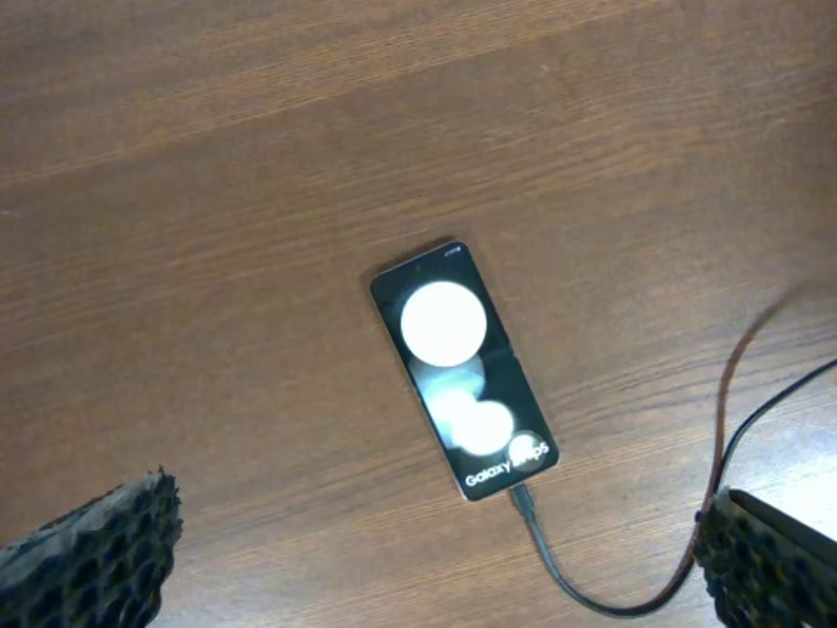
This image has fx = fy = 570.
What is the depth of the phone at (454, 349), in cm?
38.2
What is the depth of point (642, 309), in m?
0.386
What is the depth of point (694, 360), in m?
0.387
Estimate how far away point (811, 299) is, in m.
0.387
